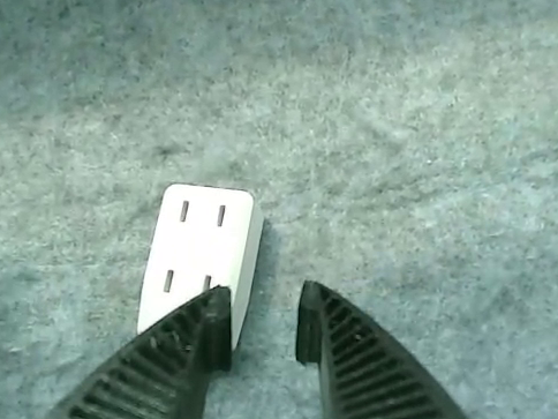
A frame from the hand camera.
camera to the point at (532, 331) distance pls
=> 166 mm
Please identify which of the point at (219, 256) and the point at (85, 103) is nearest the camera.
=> The point at (219, 256)
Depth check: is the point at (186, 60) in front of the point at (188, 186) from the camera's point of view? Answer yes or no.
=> No
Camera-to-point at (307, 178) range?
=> 183 mm
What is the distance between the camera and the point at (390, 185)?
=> 181 mm
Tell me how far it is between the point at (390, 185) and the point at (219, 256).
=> 66 mm
